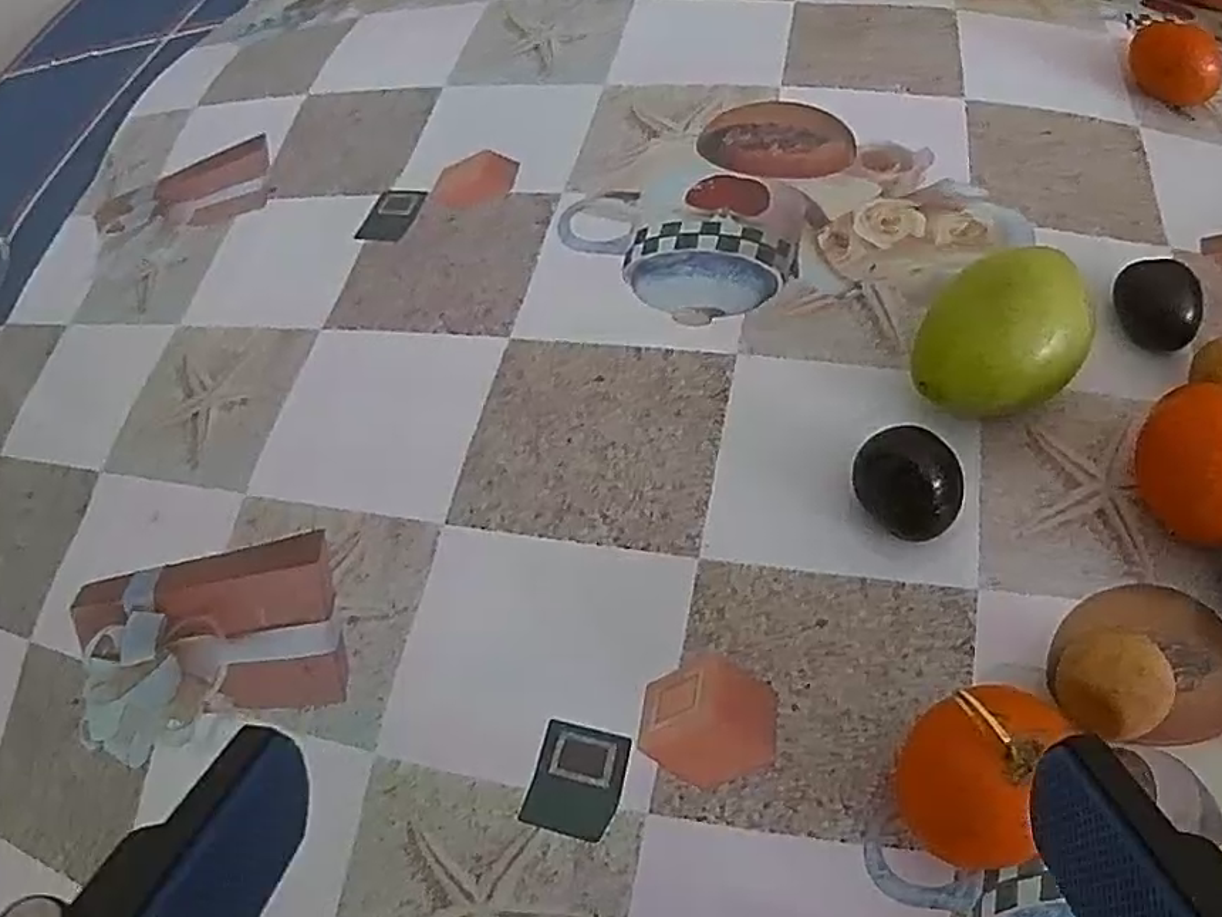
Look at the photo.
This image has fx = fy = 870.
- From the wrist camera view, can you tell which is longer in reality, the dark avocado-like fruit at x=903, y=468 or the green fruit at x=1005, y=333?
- the green fruit
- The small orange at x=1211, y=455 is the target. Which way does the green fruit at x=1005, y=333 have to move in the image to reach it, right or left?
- right
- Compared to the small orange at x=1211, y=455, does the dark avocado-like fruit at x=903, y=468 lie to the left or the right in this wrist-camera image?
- left
